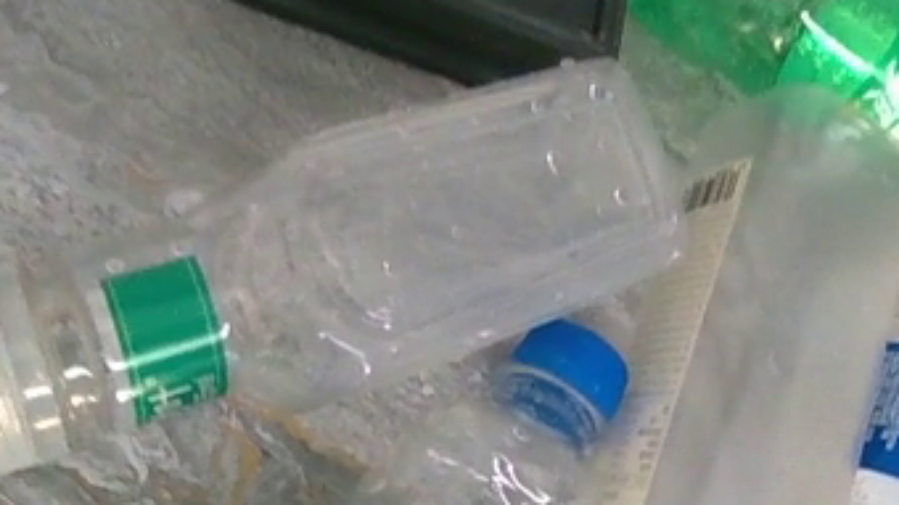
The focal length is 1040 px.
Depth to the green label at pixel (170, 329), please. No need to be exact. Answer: 202 millimeters
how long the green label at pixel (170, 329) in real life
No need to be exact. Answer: 30 millimeters
